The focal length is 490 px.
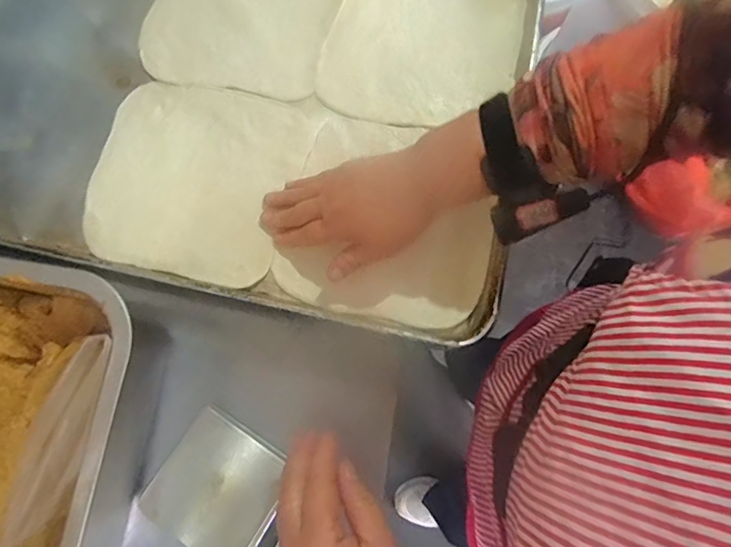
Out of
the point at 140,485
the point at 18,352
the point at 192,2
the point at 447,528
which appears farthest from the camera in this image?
the point at 447,528

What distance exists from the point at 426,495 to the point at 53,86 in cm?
108.7

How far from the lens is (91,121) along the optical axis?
464mm

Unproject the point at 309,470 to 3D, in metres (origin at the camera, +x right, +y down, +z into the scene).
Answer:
(-0.038, 0.129, 0.334)

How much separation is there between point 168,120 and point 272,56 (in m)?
0.122

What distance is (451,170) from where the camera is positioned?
35.9cm

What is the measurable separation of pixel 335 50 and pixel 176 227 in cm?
23.8

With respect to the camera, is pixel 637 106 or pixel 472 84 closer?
pixel 637 106

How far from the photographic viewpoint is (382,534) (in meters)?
0.314

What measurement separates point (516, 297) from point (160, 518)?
980mm

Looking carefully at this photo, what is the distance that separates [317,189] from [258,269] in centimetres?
9.1

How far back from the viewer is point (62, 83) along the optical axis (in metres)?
0.464

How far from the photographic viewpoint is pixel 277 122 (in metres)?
0.472

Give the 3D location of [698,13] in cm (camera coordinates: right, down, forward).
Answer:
(18.3, -14.5, 27.6)

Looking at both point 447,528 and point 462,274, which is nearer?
point 462,274

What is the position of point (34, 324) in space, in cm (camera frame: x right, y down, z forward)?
(-27.0, 4.1, 38.9)

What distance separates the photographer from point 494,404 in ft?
1.516

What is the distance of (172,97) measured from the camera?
46.6 cm

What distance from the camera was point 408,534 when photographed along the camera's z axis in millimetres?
1213

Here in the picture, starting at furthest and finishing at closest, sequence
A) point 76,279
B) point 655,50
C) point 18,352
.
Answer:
point 18,352 → point 76,279 → point 655,50

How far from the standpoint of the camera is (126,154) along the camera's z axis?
458mm

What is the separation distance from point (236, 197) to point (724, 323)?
37.4 centimetres

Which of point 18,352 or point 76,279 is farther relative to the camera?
point 18,352
